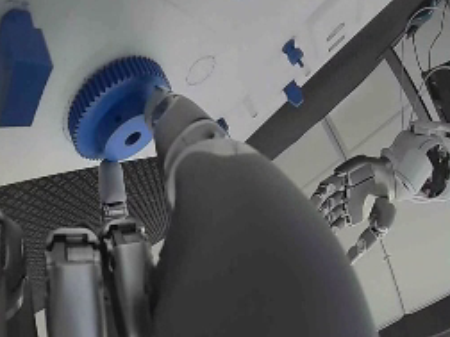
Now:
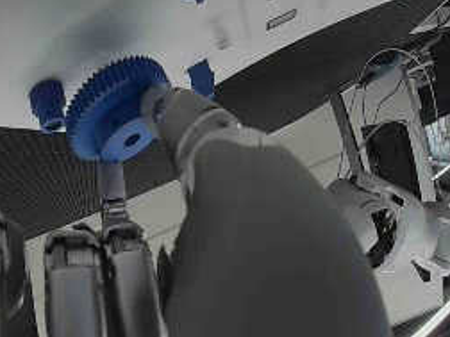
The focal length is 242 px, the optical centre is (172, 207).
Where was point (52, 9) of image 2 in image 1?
[233, 81]
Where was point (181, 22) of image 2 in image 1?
[283, 66]
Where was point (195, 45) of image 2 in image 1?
[289, 73]
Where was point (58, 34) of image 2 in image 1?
[231, 91]
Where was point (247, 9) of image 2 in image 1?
[316, 45]
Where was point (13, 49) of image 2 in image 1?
[211, 103]
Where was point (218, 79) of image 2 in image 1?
[299, 84]
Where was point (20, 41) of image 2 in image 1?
[215, 99]
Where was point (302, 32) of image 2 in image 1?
[349, 37]
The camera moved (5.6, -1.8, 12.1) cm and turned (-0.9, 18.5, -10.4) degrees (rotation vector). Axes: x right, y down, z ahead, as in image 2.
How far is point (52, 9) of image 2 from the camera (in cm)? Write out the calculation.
In image 1: (233, 81)
Lens distortion: too large to triangulate
Depth by eye ≈ 8.4 cm
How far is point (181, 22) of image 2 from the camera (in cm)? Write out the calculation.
In image 1: (283, 66)
Lens distortion: too large to triangulate
Depth by eye ≈ 13.2 cm
